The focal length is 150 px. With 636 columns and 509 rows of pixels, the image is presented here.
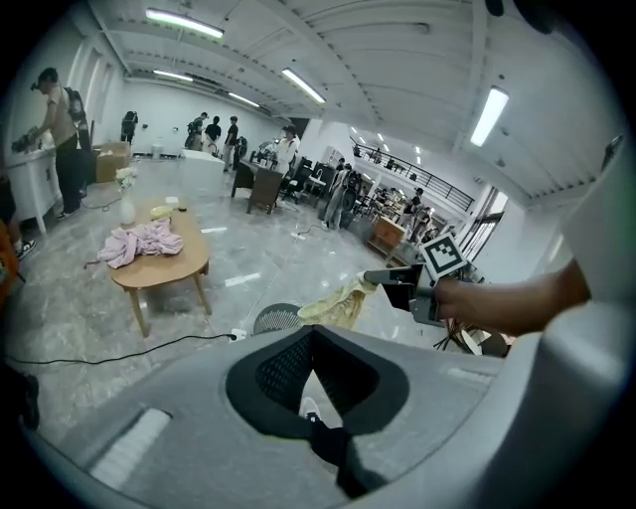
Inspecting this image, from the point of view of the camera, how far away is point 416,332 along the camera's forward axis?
4.945 feet

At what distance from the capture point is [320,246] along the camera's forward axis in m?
2.377

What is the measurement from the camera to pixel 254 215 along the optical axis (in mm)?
2348

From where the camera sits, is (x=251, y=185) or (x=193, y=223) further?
(x=251, y=185)

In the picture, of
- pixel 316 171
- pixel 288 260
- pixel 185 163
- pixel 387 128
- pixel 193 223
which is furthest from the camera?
pixel 316 171

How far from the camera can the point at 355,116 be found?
117.82 inches

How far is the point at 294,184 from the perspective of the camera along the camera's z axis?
154.10 inches

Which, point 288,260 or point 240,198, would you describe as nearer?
point 288,260

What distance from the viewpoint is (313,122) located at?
3976 millimetres

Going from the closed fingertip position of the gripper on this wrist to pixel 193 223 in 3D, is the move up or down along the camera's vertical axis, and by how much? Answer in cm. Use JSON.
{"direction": "up", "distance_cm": 24.5}

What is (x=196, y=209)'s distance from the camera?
1.775 meters

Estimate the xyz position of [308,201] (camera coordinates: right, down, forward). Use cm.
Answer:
(-19.5, -158.8, 442.6)

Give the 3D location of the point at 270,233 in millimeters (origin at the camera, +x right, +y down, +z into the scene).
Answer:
(-625, -288, 2072)

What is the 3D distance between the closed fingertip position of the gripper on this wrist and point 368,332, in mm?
1441

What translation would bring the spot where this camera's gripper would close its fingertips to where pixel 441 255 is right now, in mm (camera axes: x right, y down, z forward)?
(209, -49, 103)

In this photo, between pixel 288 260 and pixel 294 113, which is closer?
pixel 288 260

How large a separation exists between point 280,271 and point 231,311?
0.654m

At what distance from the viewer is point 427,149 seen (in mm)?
2461

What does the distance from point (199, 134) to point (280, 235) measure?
4400mm

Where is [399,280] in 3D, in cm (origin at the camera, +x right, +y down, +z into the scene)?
(16.5, 5.3, 26.7)

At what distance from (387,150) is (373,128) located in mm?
1846

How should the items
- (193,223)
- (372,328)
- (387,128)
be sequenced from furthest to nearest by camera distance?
(387,128), (372,328), (193,223)

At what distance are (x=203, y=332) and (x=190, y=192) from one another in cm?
261.5

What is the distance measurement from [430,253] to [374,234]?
10.650 ft

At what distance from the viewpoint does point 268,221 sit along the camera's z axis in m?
2.373

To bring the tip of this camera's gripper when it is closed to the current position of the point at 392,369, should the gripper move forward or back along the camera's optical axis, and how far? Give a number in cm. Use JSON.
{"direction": "back", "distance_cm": 6.4}

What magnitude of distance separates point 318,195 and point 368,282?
4377 millimetres
